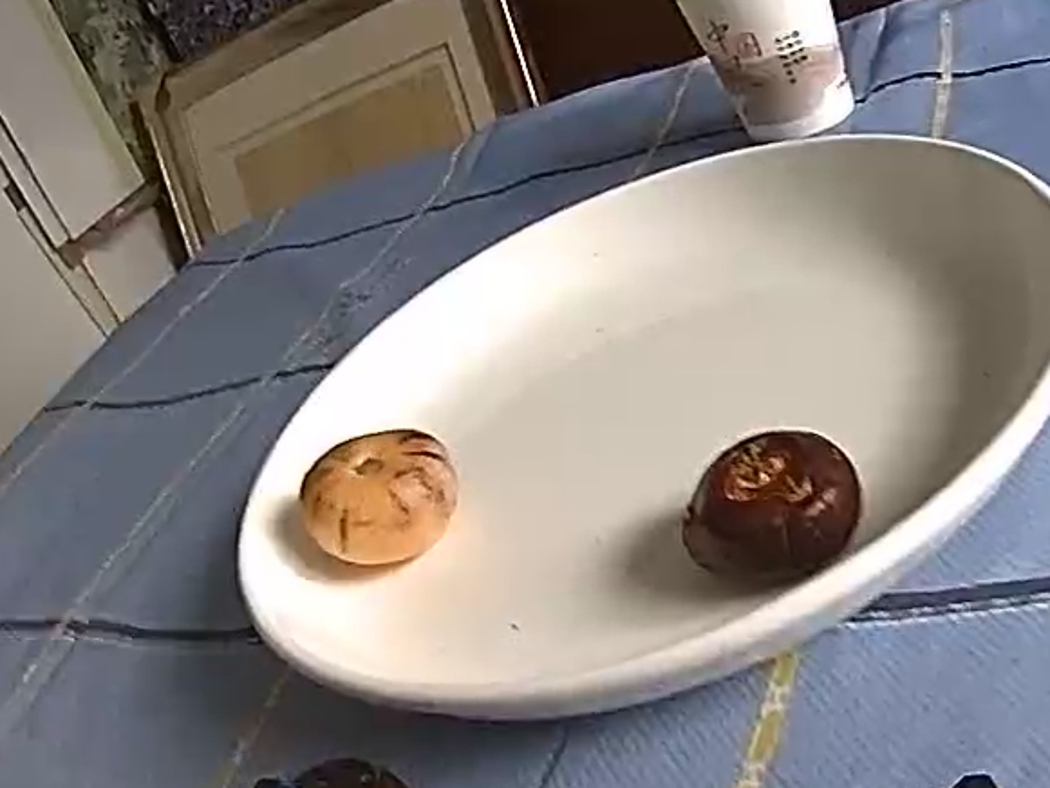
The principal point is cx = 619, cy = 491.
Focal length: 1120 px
1. quick one: x, y, z of the paper cup from the camera in cm? axes x right, y down, z forward.
(6.0, -20.8, 44.8)
